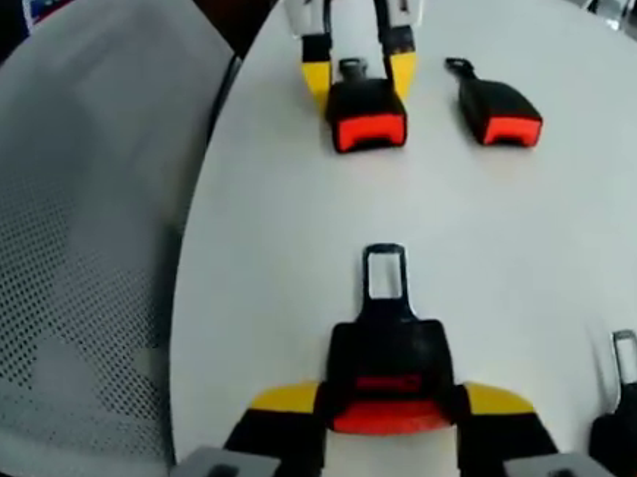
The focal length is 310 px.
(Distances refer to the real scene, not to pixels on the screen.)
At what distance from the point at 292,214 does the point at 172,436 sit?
147 millimetres

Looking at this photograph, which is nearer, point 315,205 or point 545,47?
point 315,205

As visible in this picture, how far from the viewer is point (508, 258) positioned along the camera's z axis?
0.467ft

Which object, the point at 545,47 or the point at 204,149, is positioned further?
the point at 545,47

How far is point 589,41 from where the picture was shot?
35.7 cm

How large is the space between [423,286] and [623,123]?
1.048 feet

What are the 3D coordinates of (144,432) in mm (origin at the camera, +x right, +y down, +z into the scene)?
(-96, 95, 118)

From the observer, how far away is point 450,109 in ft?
0.728

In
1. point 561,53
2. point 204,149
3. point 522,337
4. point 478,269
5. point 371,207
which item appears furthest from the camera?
point 561,53

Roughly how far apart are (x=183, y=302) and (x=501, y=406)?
0.526ft

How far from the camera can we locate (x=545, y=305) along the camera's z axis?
0.123 meters

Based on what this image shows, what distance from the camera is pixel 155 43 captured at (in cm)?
22.1

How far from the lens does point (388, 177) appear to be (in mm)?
187

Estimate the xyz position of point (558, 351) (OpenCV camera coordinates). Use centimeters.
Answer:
(11.3, 5.6, 10.9)

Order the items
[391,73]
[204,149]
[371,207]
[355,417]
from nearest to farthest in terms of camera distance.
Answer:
[355,417], [371,207], [391,73], [204,149]

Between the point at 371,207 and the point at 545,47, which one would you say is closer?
the point at 371,207

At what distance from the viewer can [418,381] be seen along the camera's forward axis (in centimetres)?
9.7

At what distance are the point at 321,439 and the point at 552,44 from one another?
0.583m

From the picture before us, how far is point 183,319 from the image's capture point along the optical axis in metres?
0.156

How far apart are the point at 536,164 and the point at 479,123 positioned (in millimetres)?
52

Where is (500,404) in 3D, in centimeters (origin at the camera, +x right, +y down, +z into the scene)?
(5.4, 5.2, 7.4)

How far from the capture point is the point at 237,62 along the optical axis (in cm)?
35.0

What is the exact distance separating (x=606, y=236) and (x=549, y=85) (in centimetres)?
21.2
